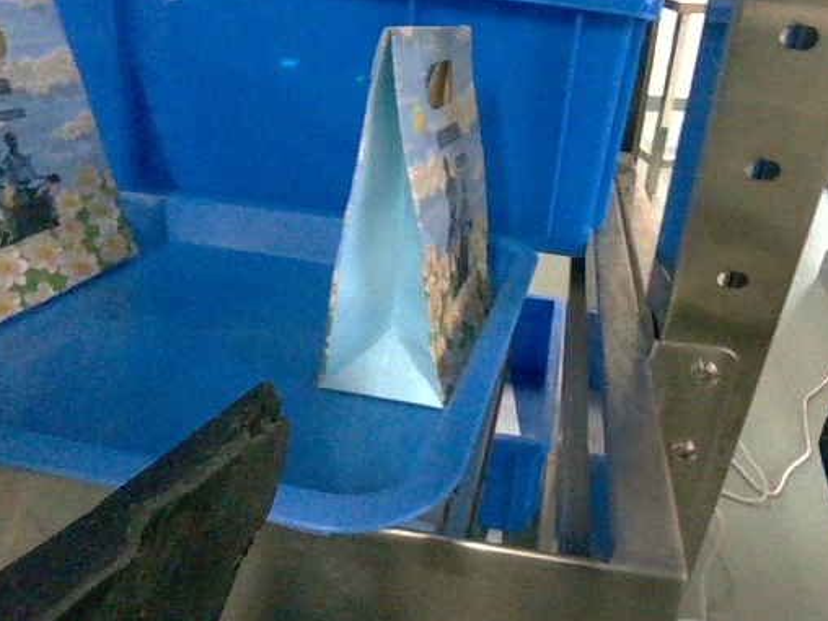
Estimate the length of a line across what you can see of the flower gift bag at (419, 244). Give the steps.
Actual size ≈ 17.3 cm
Opposite edges: (395, 398), (454, 28)
Size in the image = sqrt((454 - 395)^2 + (398 - 28)^2) = 375 px
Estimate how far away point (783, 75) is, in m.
0.229
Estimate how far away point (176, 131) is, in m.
0.435
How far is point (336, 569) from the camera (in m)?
0.197
